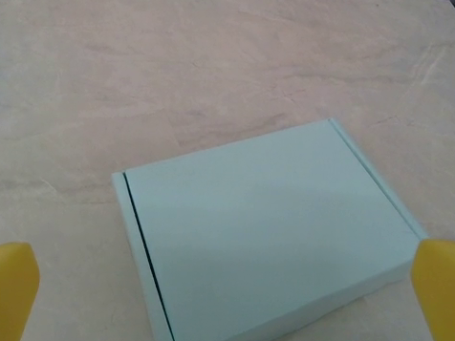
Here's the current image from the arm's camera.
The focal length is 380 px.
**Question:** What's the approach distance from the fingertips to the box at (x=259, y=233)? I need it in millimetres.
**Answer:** About 83 millimetres.

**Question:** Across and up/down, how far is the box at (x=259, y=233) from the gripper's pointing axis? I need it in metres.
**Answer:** 0.020 metres right; 0.069 metres down.

